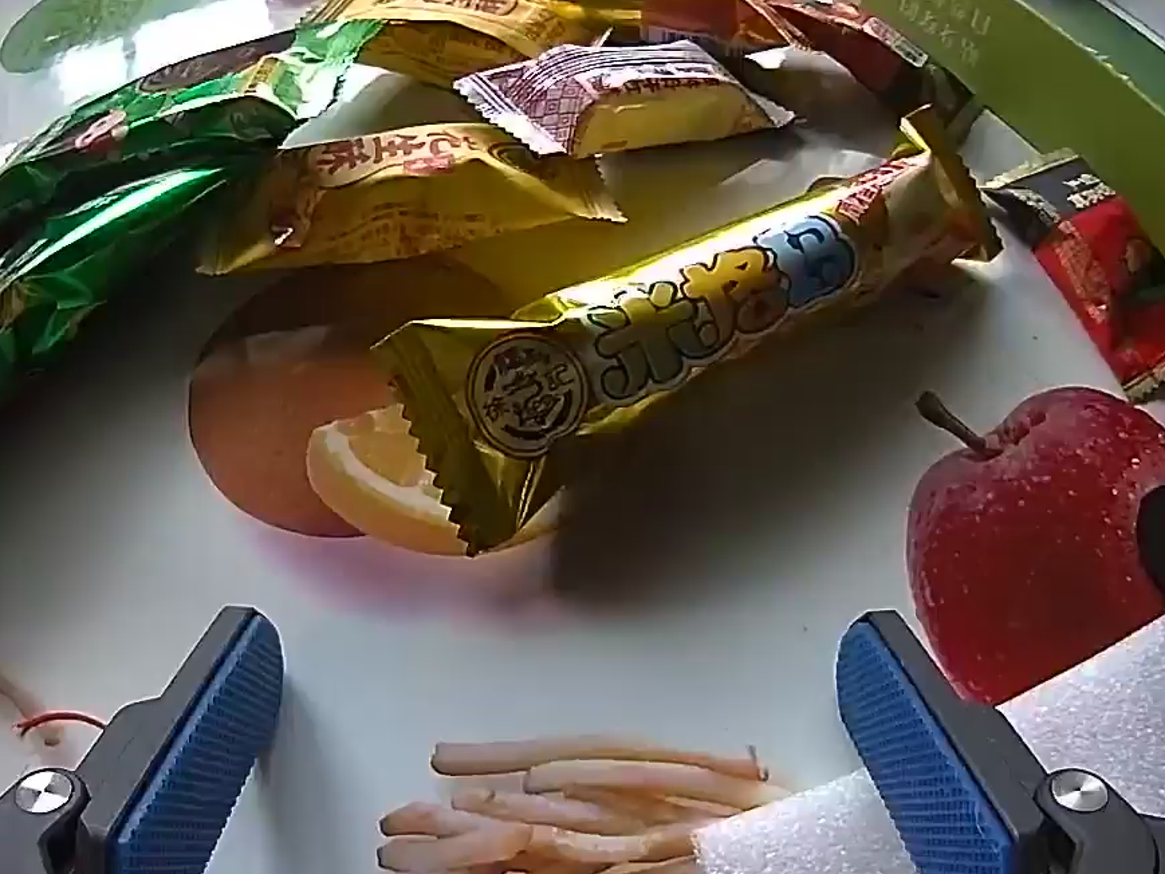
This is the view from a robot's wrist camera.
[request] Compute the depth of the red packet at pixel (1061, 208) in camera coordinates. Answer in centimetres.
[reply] roughly 16.1 cm
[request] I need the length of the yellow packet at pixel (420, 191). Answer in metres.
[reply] roughly 0.076 m
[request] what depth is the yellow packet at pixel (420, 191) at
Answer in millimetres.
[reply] roughly 151 mm
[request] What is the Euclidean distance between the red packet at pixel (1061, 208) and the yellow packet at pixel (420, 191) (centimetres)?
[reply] roughly 14.3 cm
